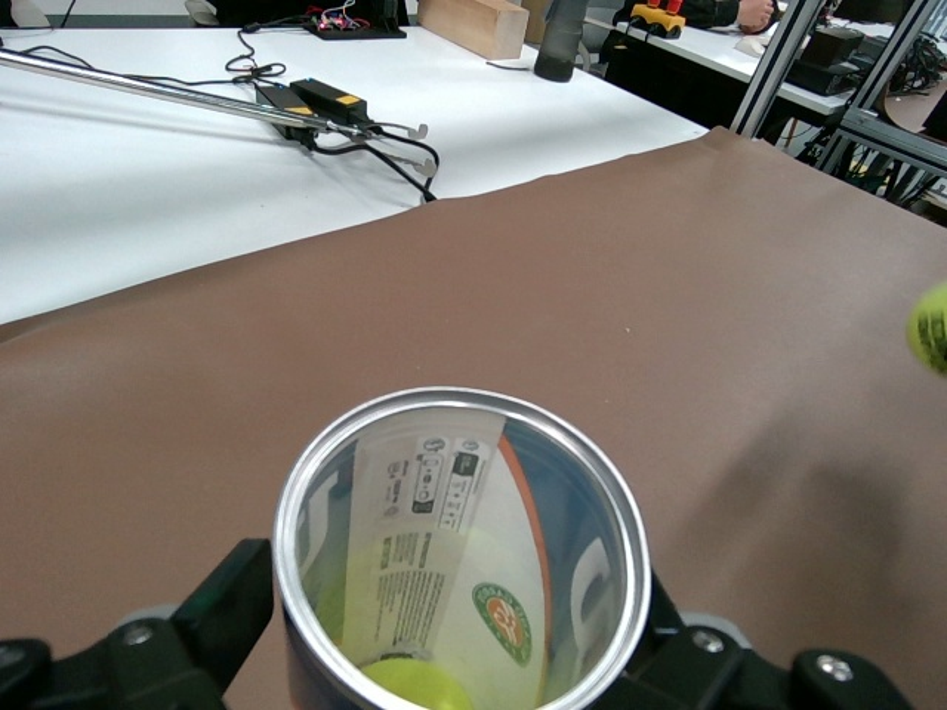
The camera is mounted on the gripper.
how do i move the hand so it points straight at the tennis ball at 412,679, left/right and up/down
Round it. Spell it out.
left by one inch, then down by two inches
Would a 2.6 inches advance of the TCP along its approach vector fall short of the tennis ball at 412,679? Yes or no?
no
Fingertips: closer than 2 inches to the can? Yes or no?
yes
